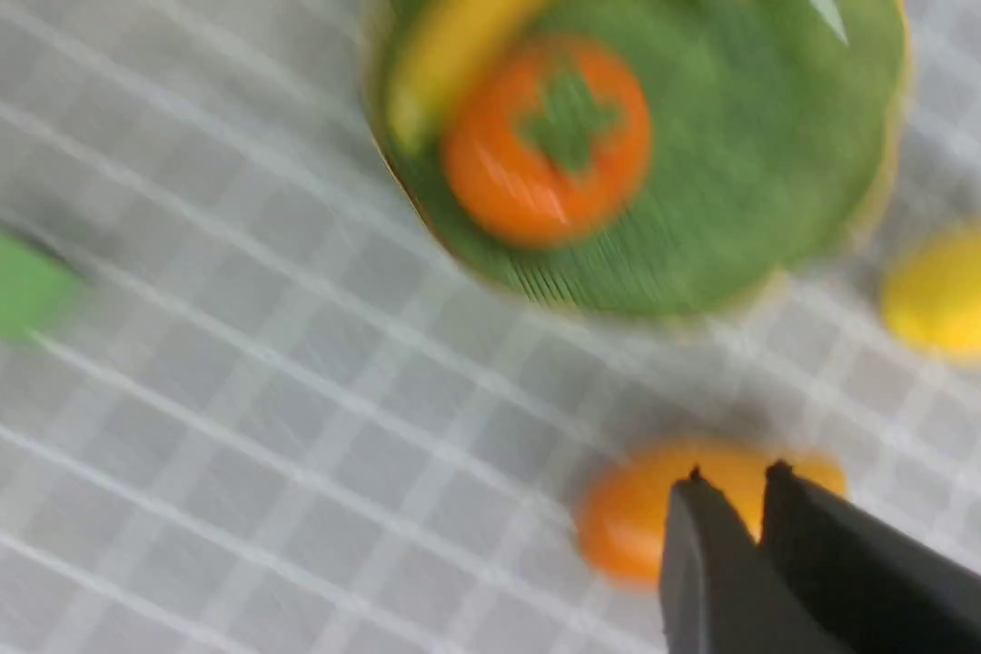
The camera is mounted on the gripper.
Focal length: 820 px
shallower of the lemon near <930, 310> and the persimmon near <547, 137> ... persimmon
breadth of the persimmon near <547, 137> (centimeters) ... 7.9
